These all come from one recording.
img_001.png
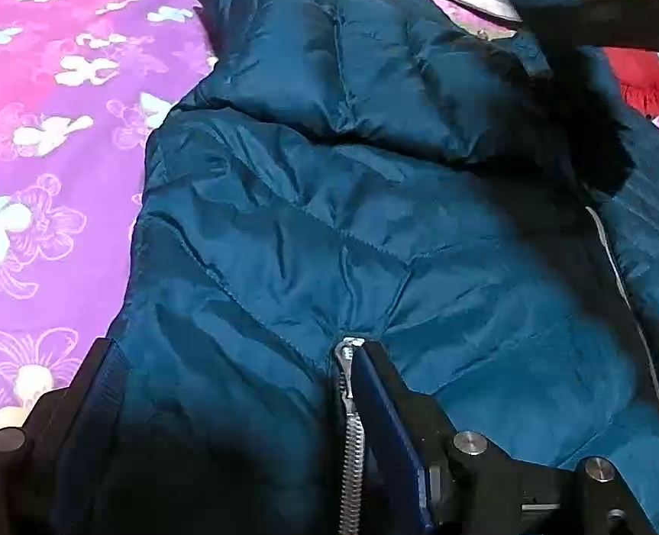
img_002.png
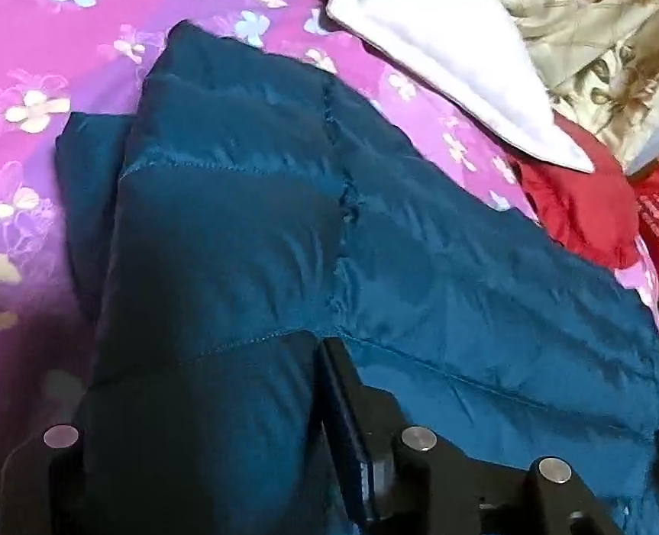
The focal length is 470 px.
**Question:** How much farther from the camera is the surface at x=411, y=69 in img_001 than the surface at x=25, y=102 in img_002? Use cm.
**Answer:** 4.7

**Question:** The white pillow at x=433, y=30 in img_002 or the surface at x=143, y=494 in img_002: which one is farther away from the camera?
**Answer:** white pillow at x=433, y=30 in img_002

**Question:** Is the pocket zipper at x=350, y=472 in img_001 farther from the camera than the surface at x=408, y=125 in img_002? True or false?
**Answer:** false

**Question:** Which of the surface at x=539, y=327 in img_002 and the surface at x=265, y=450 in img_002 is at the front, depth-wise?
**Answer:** surface at x=265, y=450 in img_002

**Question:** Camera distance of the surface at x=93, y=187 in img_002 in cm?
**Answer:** 20.1

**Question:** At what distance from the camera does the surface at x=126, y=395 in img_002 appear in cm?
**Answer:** 9.4

